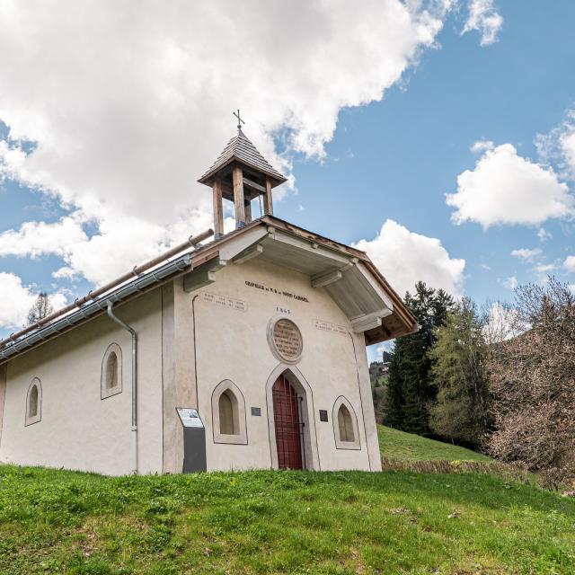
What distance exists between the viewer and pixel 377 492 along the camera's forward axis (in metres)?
10.7

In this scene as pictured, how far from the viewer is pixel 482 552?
323 inches

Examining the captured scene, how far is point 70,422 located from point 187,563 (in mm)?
10734

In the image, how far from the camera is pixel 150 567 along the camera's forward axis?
270 inches

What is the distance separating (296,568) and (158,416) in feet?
23.3

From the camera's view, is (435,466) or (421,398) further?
(421,398)

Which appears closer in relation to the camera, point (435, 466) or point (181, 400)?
point (181, 400)

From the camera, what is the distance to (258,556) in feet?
24.0

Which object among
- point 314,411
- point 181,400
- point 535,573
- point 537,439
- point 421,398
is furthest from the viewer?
point 421,398

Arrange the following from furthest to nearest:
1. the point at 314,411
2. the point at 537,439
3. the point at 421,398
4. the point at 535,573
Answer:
1. the point at 421,398
2. the point at 537,439
3. the point at 314,411
4. the point at 535,573

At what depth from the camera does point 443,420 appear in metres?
45.6

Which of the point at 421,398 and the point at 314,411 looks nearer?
the point at 314,411

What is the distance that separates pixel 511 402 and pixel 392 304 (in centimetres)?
949

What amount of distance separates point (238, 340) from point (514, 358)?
13494 millimetres

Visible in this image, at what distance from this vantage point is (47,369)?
18297 mm

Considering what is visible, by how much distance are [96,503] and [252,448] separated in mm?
6336

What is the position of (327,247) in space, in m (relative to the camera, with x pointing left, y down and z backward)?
(-1.07, -1.07, -16.70)

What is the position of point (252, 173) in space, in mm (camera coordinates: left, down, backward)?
(991, -3256, -17906)

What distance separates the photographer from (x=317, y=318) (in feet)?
58.0

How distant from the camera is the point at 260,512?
8594mm

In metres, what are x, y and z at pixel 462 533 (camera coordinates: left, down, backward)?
(-2.49, 3.50, -8.90)

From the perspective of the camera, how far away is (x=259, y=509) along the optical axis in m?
8.64

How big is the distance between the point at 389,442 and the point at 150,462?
28.4 m
